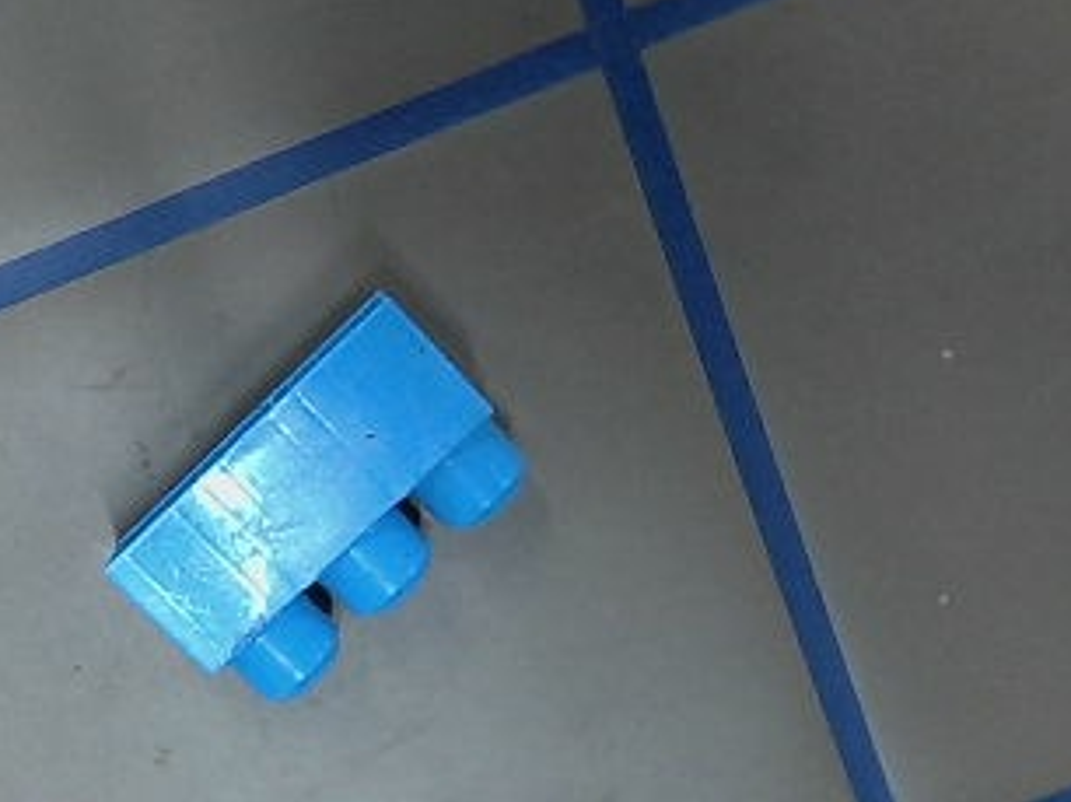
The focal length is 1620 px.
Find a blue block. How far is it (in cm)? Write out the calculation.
Location: (372, 425)
Edges: (183, 646), (462, 376)
Apparent size = sqrt((462 - 183)^2 + (646 - 376)^2) = 388 px
True size: about 9.3 cm
Depth = focal length * true size / apparent size = 1620 * 9.3 / 388 = 38.8 cm
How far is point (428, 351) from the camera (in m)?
0.38
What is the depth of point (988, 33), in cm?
40.1
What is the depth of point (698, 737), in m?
0.44
